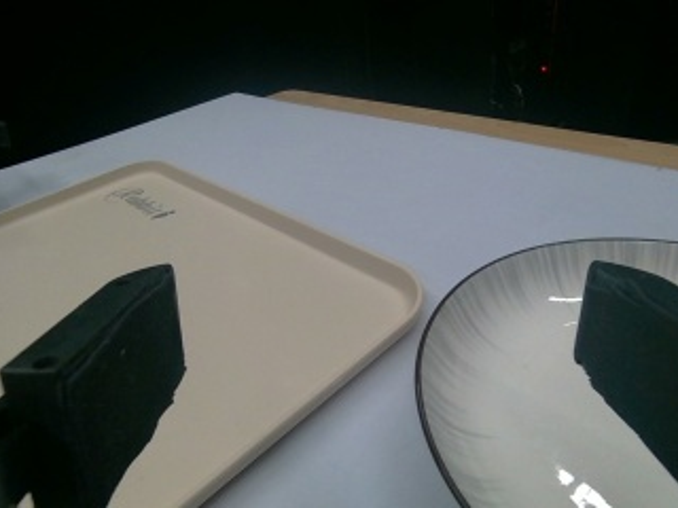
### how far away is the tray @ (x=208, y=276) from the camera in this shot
roughly 30.0 cm

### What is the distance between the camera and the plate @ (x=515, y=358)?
roughly 20.3 cm

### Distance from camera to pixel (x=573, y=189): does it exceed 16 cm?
yes

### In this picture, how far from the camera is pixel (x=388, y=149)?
roughly 44.4 cm

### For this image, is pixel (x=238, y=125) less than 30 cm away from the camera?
no

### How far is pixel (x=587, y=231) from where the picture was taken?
roughly 28.7 cm

